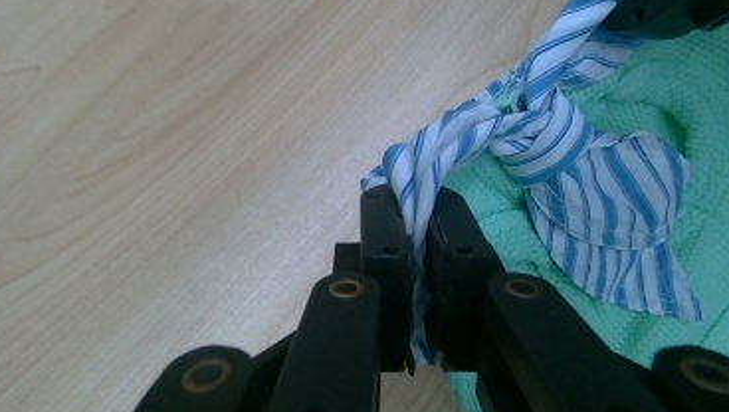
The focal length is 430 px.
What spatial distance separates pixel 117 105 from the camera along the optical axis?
180 mm

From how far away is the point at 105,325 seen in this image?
0.16 meters

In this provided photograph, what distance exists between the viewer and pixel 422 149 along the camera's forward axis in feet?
0.30

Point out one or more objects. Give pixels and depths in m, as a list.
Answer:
- knot (521,137): 0.099 m

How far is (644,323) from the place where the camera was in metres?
0.16

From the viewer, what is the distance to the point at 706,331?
0.16 metres

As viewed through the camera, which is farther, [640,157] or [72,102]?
[72,102]

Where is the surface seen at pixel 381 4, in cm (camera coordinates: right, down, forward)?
(0.8, -9.0, 19.1)

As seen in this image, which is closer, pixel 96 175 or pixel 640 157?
pixel 640 157

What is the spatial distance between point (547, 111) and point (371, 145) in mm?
90

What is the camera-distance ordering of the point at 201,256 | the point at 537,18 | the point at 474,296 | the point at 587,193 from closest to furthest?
the point at 474,296, the point at 587,193, the point at 201,256, the point at 537,18

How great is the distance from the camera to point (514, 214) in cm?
15.3

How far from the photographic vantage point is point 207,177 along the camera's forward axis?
175 mm

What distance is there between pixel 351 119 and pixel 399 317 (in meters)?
0.12

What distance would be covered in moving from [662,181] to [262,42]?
0.17 metres

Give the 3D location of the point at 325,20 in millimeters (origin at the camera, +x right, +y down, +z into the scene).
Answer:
(-17, -82, 189)

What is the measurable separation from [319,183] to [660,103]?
0.14m

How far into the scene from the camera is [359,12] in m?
0.19
